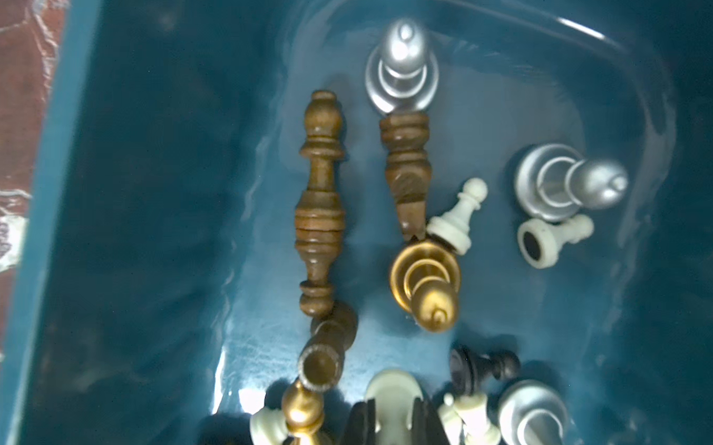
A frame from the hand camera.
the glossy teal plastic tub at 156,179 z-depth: 8.9 centimetres
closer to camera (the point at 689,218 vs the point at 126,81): the point at 126,81
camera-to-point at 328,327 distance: 11.6 centimetres
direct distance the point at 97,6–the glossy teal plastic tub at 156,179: 3.5 centimetres
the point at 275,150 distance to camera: 12.6 centimetres
